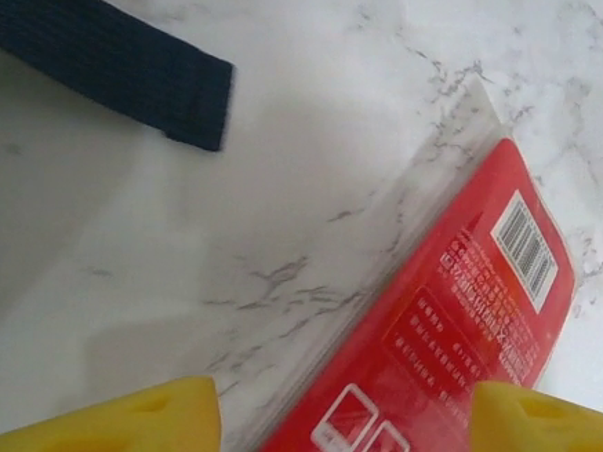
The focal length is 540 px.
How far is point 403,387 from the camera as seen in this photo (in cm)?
15.9

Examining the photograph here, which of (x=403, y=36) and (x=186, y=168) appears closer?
(x=186, y=168)

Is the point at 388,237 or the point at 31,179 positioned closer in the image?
the point at 31,179

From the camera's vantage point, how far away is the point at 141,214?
131mm

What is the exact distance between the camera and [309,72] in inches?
6.40

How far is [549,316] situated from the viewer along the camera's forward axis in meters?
0.205

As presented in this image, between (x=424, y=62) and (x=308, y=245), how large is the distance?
8.4cm

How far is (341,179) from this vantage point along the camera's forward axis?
165 mm

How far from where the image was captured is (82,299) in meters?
0.122

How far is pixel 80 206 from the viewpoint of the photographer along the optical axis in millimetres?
124

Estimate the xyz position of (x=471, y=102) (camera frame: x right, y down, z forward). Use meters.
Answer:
(0.065, -0.047, 0.204)

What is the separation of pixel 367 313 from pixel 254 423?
0.152 feet

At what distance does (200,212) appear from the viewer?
0.139 m

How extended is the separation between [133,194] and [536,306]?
0.151 meters

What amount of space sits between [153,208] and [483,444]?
3.55 inches

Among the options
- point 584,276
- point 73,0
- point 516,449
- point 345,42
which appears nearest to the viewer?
point 516,449

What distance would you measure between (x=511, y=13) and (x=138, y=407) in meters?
0.217

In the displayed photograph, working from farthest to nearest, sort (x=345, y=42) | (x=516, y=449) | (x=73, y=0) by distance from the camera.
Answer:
(x=345, y=42) > (x=73, y=0) > (x=516, y=449)

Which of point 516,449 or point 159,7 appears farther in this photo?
point 159,7

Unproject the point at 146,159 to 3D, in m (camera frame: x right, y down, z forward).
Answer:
(-0.037, -0.016, 0.133)

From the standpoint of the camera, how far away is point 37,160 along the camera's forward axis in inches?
4.73

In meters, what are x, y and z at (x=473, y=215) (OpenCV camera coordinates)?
(0.060, -0.004, 0.185)

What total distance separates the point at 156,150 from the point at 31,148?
27mm
